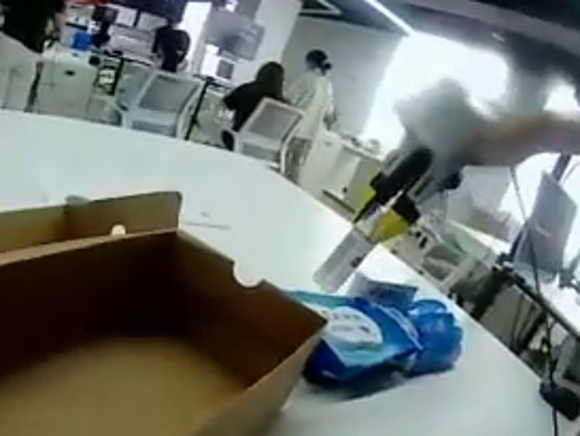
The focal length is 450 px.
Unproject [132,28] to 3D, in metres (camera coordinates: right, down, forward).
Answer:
(-1.059, -1.407, 2.902)

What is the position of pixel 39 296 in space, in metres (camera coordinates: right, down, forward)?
(-0.172, 0.051, 0.271)

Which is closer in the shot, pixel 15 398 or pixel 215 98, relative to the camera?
pixel 15 398

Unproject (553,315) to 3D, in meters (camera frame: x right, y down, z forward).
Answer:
(0.590, 0.184, 0.853)

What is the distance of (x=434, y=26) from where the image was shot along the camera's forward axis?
4.641m

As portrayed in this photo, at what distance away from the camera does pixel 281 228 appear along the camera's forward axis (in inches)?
31.46

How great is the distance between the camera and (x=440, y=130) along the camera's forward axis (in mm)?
445

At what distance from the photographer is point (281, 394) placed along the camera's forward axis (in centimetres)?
31.2

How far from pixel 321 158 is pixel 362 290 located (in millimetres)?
3671

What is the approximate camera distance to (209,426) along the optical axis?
0.210 meters

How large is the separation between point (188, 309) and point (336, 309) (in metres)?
0.185

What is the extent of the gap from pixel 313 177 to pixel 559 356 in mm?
2857

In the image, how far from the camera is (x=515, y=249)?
1.014 m

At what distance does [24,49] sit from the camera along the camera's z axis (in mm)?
2144

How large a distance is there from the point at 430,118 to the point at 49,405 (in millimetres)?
423

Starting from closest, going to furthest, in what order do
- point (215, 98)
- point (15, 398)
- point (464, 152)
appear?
point (15, 398)
point (464, 152)
point (215, 98)

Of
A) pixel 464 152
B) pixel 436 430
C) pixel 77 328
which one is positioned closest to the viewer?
pixel 77 328

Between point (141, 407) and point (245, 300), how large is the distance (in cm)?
11.6

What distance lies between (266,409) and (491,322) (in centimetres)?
154.2

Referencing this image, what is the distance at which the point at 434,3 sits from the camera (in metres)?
4.026

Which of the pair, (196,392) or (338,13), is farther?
(338,13)

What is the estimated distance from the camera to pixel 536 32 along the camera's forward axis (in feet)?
11.144

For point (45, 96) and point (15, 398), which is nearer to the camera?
point (15, 398)
